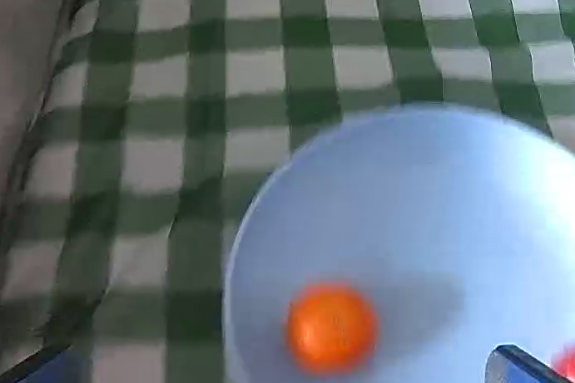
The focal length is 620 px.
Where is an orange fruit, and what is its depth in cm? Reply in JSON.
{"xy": [330, 319], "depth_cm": 24.2}
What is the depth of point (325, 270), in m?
0.28
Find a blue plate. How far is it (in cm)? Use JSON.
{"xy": [478, 236], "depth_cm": 28.9}
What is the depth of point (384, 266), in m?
0.28
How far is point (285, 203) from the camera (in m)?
0.28
